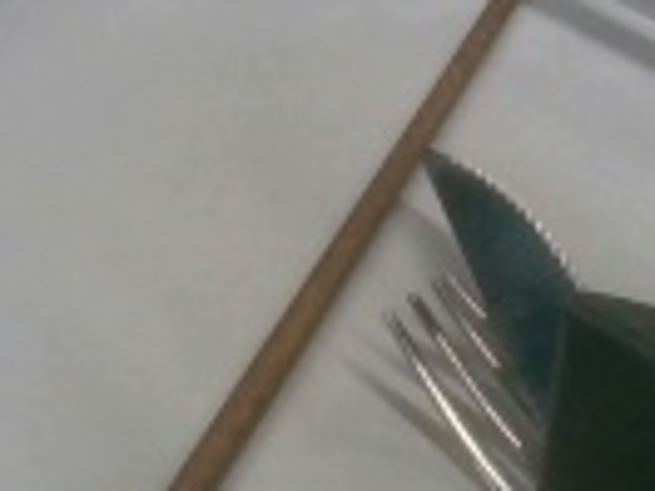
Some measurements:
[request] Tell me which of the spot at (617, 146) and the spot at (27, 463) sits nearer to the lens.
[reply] the spot at (27, 463)
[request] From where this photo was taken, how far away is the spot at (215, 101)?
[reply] 22.3 cm
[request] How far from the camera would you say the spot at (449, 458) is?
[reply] 17.7 cm
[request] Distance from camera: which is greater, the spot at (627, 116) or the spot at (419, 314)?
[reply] the spot at (627, 116)
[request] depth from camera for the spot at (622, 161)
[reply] 21.8 cm
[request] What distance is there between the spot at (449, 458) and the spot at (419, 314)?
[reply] 2.7 cm
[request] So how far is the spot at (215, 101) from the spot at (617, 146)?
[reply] 7.7 cm
